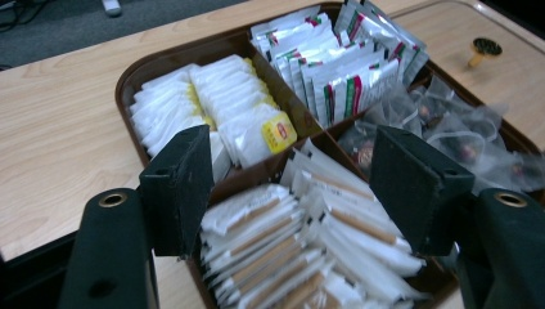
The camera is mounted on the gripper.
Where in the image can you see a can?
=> This image doesn't seem to have a can in it.
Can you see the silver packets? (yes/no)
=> Yes.
